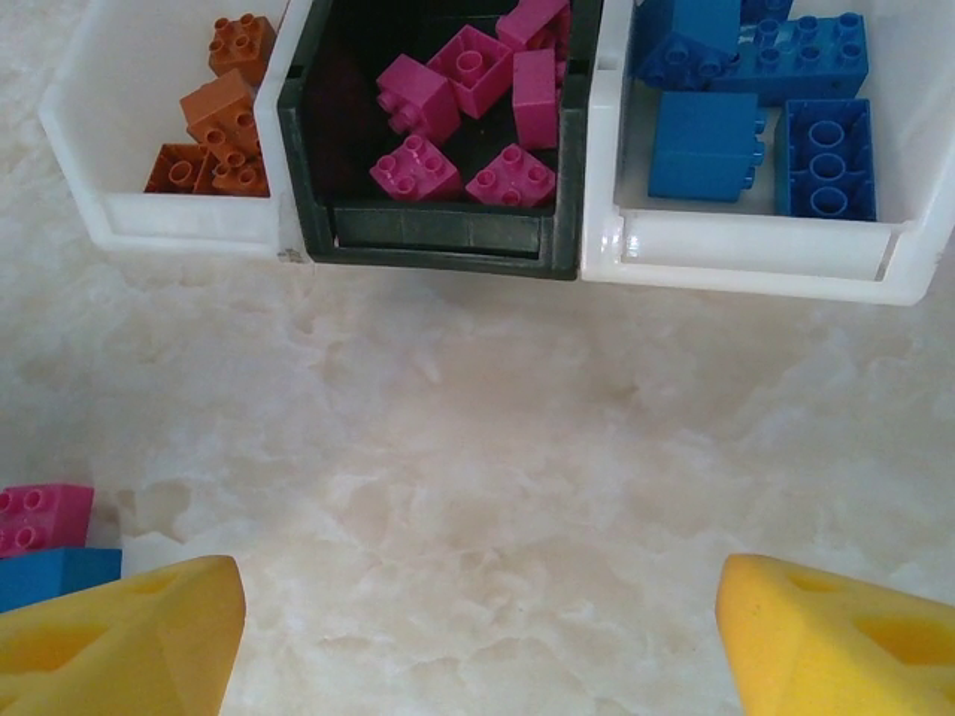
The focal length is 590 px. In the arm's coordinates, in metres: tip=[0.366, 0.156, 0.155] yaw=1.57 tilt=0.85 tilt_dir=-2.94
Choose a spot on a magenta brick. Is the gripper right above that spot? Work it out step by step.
Magenta brick: pixel (41, 515)
Going straight down, the gripper lands at: (563, 590)
Offset right in the picture ~ -0.227 m
Offset up in the picture ~ 0.033 m
Picture right, in the arm's axes = (cos(yaw), sin(yaw)) = (cos(1.57), sin(1.57)) = (0.001, 1.000)
Picture up, in the arm's axes = (-sin(yaw), cos(yaw)) = (-1.000, 0.001)
Move = offset right * picture right + offset up * picture up = -0.227 * (0.001, 1.000) + 0.033 * (-1.000, 0.001) = (-0.033, -0.227) m
Goal = tip + move = (0.366, 0.156) + (-0.033, -0.227) = (0.333, -0.071) m
Length of the move = sqrt((-0.033)**2 + (-0.227)**2) = 0.229 m
Lined up (within 0.02 m)? 0.229 >= 0.02, so no
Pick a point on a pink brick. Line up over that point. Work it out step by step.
Pink brick: pixel (472, 60)
Going straight down, the gripper lands at: (563, 590)
Offset right in the picture ~ -0.027 m
Offset up in the picture ~ 0.247 m
Picture right, in the arm's axes = (cos(yaw), sin(yaw)) = (cos(1.57), sin(1.57)) = (0.001, 1.000)
Picture up, in the arm's axes = (-sin(yaw), cos(yaw)) = (-1.000, 0.001)
Move = offset right * picture right + offset up * picture up = -0.027 * (0.001, 1.000) + 0.247 * (-1.000, 0.001) = (-0.247, -0.027) m
Goal = tip + move = (0.366, 0.156) + (-0.247, -0.027) = (0.119, 0.129) m
Length of the move = sqrt((-0.247)**2 + (-0.027)**2) = 0.248 m
Lined up before the move (within 0.02 m)? 0.248 >= 0.02, so no
